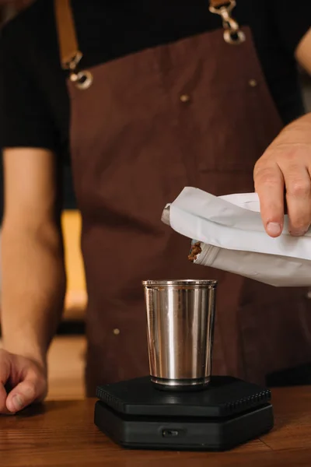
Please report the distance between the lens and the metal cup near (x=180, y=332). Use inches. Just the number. 35.5
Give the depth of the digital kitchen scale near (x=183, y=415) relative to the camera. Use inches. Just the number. 33.7
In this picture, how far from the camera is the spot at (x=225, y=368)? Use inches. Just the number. 52.5
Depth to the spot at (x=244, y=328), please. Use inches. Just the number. 52.8
